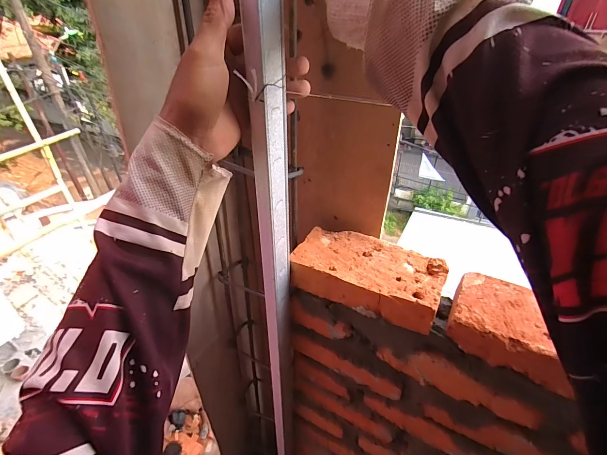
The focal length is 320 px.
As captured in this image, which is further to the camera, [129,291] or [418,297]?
[418,297]

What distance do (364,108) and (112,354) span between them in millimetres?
368

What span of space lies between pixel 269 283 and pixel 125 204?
21.4 centimetres

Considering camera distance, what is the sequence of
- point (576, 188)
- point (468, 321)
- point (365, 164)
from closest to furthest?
point (576, 188)
point (468, 321)
point (365, 164)

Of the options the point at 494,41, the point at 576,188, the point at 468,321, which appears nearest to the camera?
the point at 576,188

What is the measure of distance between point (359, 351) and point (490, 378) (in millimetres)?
166

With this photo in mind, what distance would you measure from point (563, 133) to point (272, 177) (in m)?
0.238

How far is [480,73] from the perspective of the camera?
0.159 m

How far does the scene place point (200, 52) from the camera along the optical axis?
22.6 cm

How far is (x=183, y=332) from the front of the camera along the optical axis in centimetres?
26.6

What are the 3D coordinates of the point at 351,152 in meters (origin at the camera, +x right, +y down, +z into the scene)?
(0.067, -0.105, 0.441)

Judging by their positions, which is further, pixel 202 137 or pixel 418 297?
pixel 418 297

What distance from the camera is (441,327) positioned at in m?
0.399

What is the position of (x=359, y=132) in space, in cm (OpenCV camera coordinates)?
(7.5, -12.7, 42.0)

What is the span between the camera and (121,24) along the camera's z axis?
31.4cm

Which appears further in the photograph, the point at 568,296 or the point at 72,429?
the point at 72,429

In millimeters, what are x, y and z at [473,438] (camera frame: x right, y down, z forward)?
(234, 290, 433)

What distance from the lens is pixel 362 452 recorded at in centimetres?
62.0

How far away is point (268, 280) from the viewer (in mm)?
409

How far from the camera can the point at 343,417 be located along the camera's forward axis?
22.98 inches

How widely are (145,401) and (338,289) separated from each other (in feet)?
0.821

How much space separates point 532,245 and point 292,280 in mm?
330

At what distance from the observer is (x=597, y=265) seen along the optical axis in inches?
5.38
